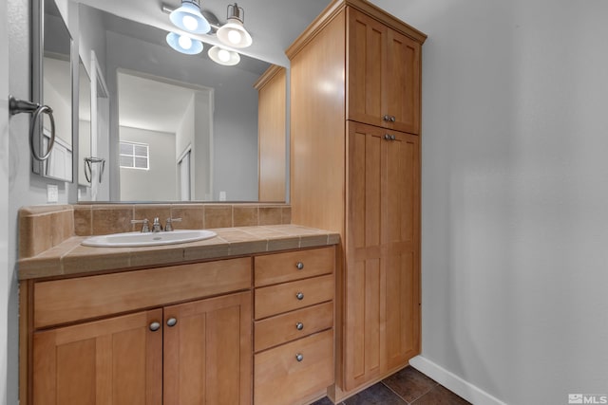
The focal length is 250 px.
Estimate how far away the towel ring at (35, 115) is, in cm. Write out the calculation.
Edge pixels: (11, 96), (46, 161)
Real size ~ 22.3 cm
Size in pixels = sqrt((46 - 11)**2 + (161 - 96)**2) = 74 px
Depth = focal length * real size / size in pixels = 250 * 22.3 / 74 = 75.3 cm
